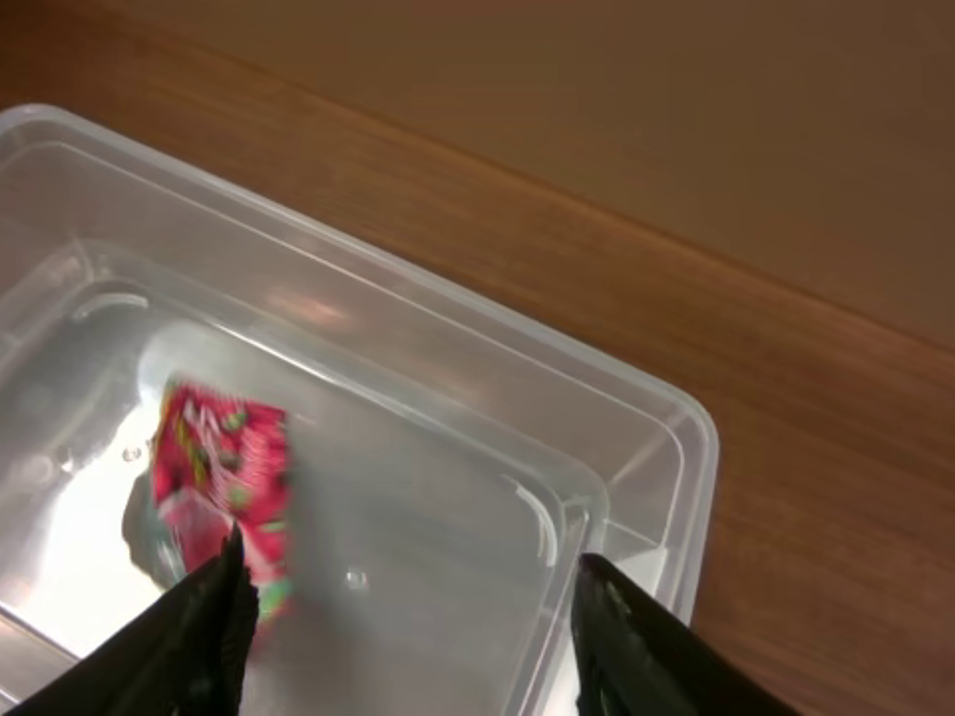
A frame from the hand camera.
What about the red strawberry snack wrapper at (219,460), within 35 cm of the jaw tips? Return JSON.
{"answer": true}

